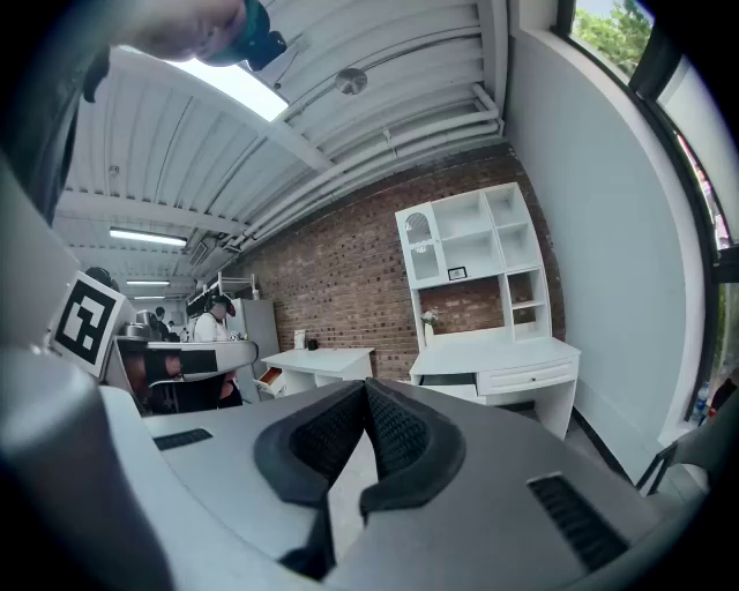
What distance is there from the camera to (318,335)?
2.059 metres

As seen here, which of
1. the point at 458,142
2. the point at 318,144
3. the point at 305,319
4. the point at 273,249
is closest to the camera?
the point at 458,142

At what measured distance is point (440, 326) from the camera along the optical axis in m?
1.487

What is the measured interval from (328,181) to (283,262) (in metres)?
1.296

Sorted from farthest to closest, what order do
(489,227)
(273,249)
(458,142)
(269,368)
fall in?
1. (273,249)
2. (269,368)
3. (458,142)
4. (489,227)

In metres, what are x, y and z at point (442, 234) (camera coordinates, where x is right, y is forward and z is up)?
(0.648, 1.416, 0.500)

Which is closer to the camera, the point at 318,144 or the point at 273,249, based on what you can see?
the point at 318,144

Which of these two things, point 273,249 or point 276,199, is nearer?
point 276,199

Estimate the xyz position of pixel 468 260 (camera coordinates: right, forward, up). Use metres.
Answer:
(0.837, 1.338, 0.267)

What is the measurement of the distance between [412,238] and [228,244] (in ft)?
9.764

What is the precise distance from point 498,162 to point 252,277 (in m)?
3.665

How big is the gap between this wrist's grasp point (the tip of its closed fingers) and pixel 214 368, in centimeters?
12.6

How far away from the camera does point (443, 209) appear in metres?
1.322

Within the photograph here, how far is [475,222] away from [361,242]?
3.689 feet

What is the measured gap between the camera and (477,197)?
3.792ft

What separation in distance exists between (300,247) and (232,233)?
4.874ft

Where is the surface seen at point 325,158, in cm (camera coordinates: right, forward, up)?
(-48.5, 161.9, 147.5)

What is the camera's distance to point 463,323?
140.4 centimetres

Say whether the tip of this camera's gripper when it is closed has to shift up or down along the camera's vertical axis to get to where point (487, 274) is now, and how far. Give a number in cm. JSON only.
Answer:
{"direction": "up", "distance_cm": 17.8}

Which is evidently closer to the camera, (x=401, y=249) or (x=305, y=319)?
(x=401, y=249)

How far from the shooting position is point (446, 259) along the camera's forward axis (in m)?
1.416

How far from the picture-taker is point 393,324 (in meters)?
1.680

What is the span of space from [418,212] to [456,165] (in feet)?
2.693

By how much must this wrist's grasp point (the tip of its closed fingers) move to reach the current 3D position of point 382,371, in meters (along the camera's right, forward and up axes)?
(0.151, 1.603, -0.772)

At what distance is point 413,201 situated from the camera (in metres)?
1.599

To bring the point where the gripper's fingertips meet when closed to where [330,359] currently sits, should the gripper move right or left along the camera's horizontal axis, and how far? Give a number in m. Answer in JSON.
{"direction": "left", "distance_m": 0.346}

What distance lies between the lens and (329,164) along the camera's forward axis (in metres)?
1.687
